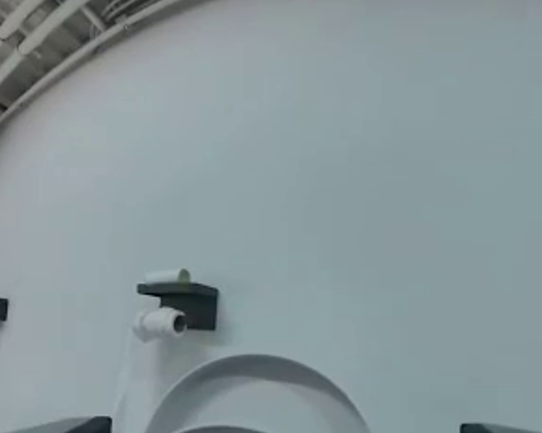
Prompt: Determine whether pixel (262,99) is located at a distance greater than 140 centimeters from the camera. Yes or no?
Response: No

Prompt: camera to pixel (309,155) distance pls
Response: 69.9 centimeters

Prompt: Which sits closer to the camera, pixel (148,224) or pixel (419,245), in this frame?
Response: Pixel (419,245)

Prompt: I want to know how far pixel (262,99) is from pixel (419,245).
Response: 59.2 centimeters

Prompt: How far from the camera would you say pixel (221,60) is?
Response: 99.9 centimeters

